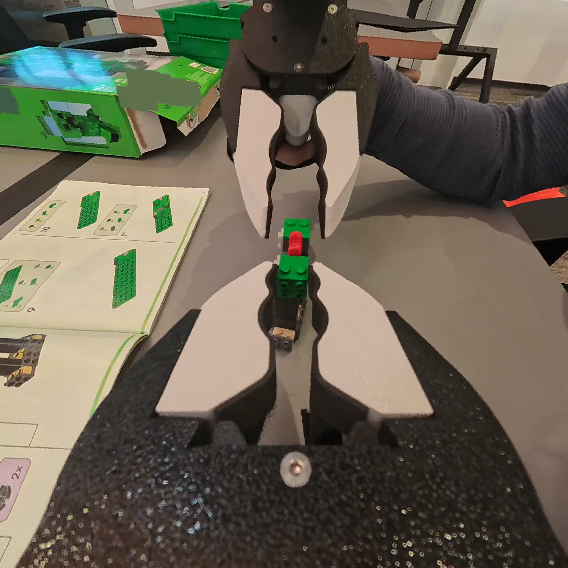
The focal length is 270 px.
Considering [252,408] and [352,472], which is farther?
[252,408]

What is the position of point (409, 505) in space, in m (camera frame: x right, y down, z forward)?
(0.021, 0.038, 0.045)

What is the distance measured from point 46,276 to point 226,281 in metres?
0.153

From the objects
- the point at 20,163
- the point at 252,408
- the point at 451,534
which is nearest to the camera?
the point at 451,534

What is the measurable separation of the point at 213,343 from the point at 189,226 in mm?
232

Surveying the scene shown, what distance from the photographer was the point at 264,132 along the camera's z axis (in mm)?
168

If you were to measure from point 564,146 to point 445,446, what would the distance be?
14.06 inches

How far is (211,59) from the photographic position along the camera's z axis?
46.1 cm

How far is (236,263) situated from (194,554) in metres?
0.227

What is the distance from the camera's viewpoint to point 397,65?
0.675 m

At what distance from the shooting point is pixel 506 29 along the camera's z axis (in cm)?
278.4

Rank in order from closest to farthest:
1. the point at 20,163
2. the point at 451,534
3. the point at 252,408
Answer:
the point at 451,534 → the point at 252,408 → the point at 20,163

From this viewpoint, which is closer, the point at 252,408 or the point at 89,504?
the point at 89,504

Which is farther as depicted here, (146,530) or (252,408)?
(252,408)

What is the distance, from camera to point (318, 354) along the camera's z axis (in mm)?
78

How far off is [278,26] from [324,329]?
19.1 centimetres

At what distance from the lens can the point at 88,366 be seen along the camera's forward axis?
0.567 feet

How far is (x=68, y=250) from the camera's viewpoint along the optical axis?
259mm

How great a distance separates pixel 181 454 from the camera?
0.052 meters

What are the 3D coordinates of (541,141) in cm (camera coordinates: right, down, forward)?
(25.7, -14.2, 25.7)

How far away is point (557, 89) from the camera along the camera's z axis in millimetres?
252

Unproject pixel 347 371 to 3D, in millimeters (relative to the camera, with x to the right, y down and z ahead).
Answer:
(18, 24, 72)

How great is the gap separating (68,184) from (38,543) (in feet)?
1.292
